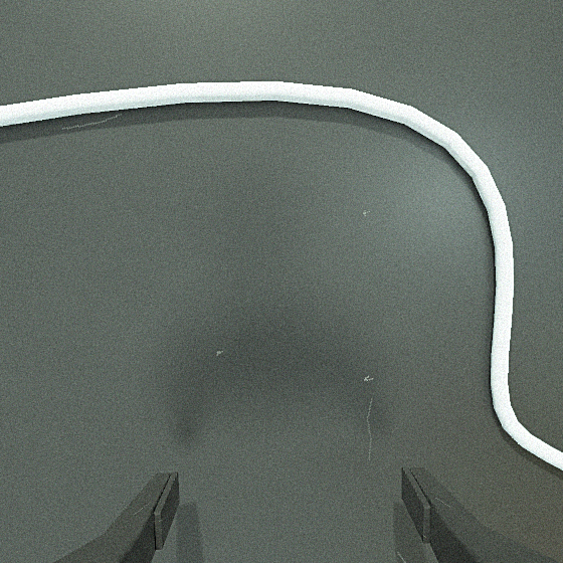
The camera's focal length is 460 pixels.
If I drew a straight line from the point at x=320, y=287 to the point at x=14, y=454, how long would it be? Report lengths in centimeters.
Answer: A straight line from the point at x=320, y=287 to the point at x=14, y=454 would be 13.2 cm long.
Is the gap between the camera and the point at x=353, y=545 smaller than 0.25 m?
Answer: Yes
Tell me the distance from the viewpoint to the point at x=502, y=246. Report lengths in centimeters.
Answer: Relative to the camera, the point at x=502, y=246 sits at a depth of 16.7 cm.
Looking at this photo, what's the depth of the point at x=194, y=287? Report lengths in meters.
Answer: Looking through the camera, the point at x=194, y=287 is about 0.168 m away.
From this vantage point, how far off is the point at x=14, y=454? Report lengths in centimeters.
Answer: In this image, the depth of the point at x=14, y=454 is roughly 17.3 cm.
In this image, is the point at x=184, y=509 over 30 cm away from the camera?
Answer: No
